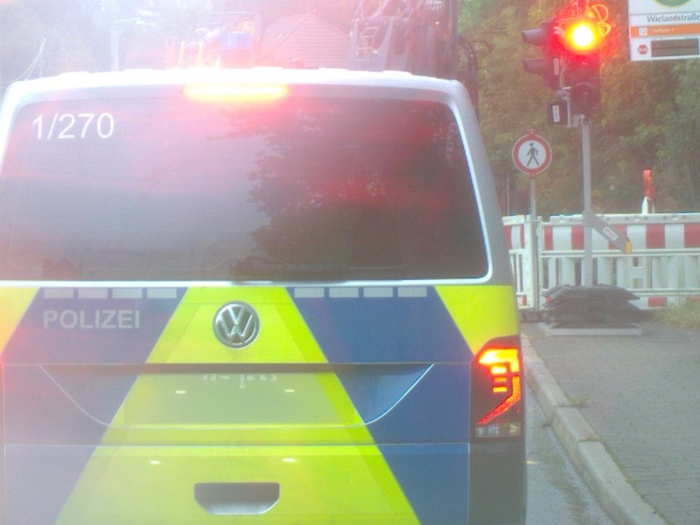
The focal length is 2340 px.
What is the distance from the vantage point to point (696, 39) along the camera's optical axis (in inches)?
756

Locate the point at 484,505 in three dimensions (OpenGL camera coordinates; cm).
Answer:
(40, -72, -707)

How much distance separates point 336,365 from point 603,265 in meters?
15.9

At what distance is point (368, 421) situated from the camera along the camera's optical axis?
7.01 m

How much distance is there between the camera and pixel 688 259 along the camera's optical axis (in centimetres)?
2419

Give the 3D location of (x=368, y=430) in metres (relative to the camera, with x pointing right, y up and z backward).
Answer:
(0.05, -0.50, -7.01)

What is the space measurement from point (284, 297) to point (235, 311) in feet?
0.51

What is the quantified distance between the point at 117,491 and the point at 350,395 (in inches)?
29.7

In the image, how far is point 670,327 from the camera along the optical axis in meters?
23.4

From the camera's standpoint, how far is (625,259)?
24324 mm

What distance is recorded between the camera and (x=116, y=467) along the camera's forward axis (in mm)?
6961

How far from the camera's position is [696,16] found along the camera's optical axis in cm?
1921

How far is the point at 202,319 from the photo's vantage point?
6985 millimetres

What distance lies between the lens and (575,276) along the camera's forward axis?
26462mm

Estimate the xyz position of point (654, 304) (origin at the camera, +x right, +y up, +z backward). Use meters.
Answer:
(3.11, -0.43, -24.13)
